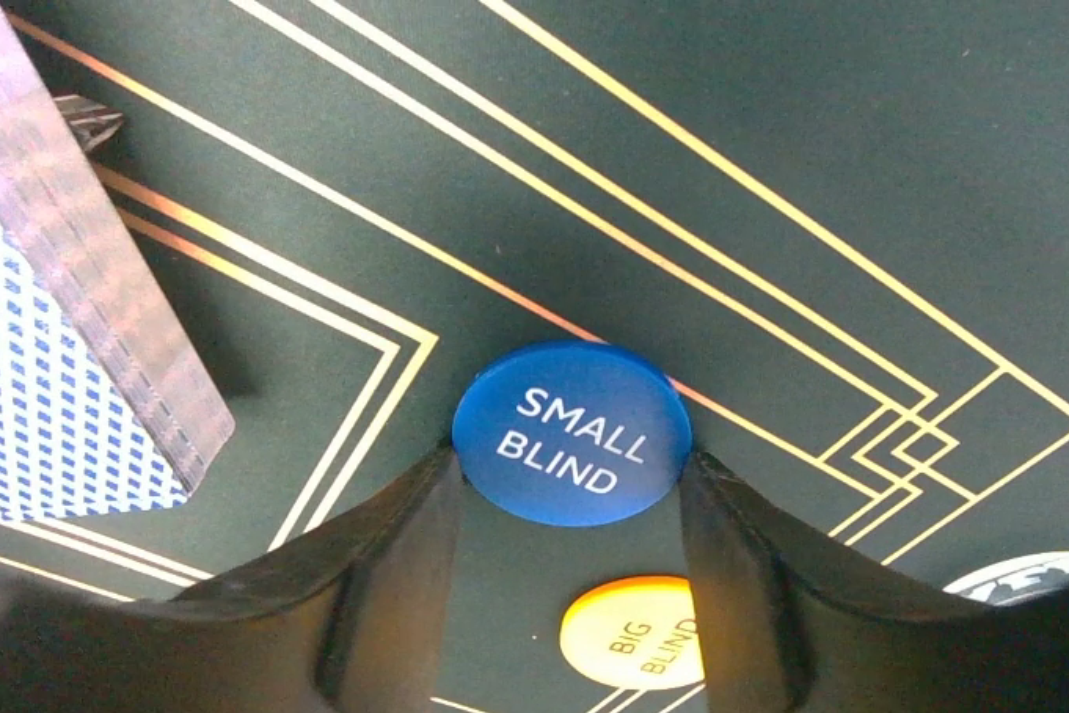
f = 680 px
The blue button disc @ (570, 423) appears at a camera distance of 13.6 cm.
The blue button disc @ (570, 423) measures 4.8 cm across.
